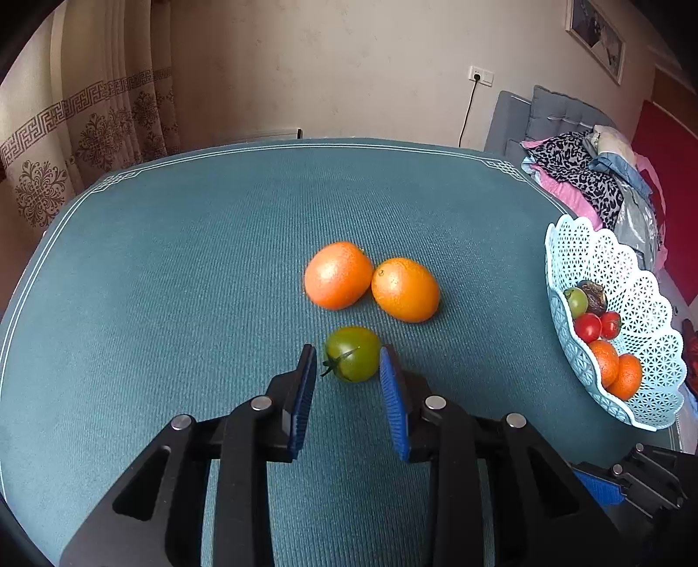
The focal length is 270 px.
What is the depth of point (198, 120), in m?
0.927
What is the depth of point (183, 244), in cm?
19.1
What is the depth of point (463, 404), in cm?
13.3
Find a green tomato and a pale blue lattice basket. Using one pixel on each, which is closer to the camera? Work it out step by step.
Green tomato: at (352, 349), depth ≈ 12.3 cm
Pale blue lattice basket: at (573, 243), depth ≈ 19.2 cm
Compare the depths: 12.3 < 19.2
Answer: green tomato
